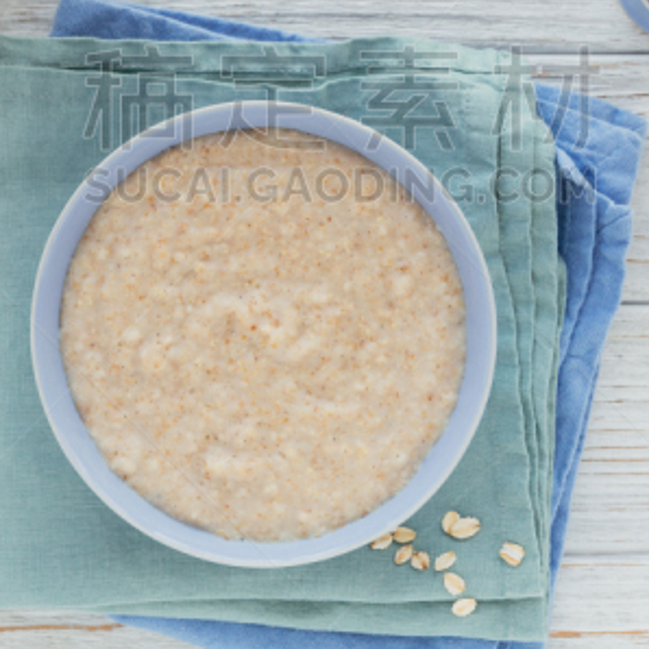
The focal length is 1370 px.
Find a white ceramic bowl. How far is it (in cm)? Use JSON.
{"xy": [66, 399], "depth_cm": 41.8}
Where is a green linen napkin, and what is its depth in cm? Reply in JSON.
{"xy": [5, 408], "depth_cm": 45.1}
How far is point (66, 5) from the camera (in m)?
0.46
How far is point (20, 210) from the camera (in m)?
0.45
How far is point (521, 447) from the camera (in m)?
0.45
